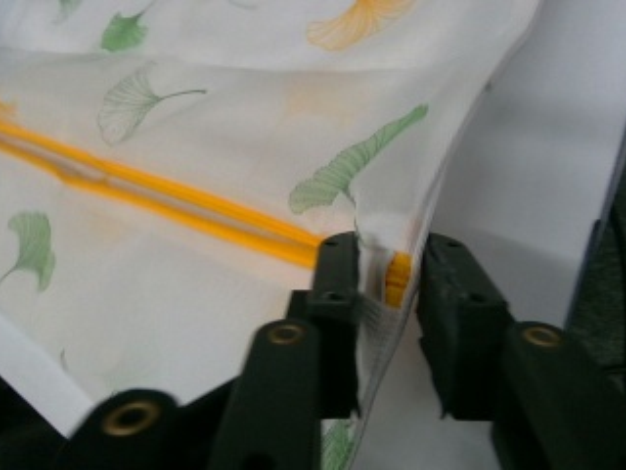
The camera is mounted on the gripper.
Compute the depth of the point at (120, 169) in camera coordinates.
21.7 centimetres
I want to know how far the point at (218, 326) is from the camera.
15.8 centimetres
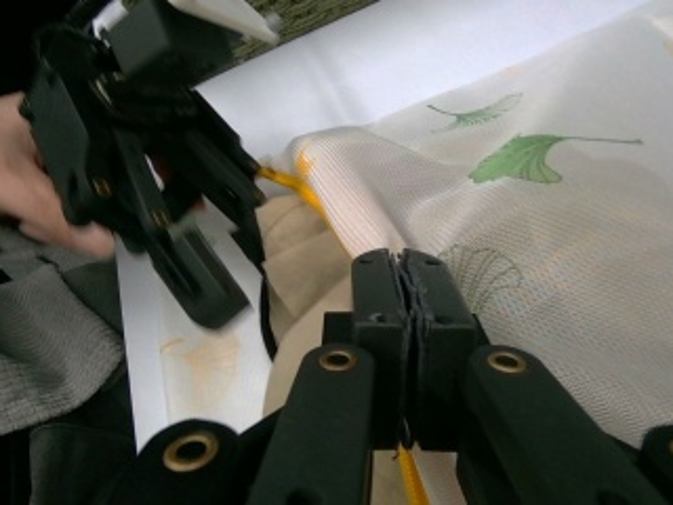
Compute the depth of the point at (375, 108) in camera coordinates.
31.5 centimetres
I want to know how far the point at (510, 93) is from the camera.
29.1 centimetres
